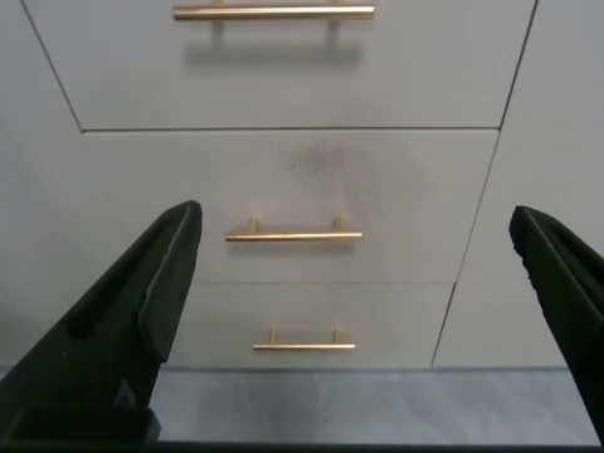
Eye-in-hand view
Measured from the camera, pixel (293, 30) is 341 mm away.
The Euclidean distance from pixel (389, 72) to pixel (62, 208) measures 389 mm.
Seen from the camera, of pixel (389, 72) and pixel (62, 208) the further one is pixel (62, 208).
